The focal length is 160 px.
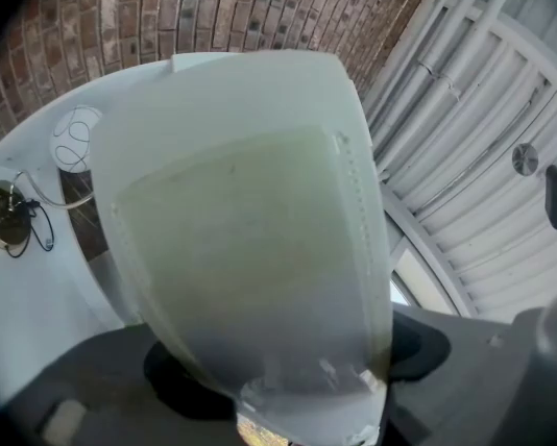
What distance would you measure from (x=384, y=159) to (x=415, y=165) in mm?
442

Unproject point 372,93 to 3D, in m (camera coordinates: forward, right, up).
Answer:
(0.822, 0.661, 0.957)

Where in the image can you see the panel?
(252, 244)

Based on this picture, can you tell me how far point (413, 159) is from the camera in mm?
1040

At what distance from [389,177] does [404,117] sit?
0.689m

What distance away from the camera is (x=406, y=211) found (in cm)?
126.5

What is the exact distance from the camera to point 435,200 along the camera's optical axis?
0.998 m

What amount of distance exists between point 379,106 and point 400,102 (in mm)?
162

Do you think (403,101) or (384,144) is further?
(384,144)

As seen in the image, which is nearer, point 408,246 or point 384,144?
point 384,144

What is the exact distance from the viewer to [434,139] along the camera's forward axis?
0.815 metres

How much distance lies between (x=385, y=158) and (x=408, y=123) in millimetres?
303

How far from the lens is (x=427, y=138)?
2.832 ft

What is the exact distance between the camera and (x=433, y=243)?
113.5cm

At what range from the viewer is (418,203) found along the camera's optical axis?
1154mm

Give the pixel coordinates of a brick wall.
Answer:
(168, 4)

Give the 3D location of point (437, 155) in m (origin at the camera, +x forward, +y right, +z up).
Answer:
(0.856, 1.294, 0.564)

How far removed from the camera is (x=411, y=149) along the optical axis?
102.6 centimetres
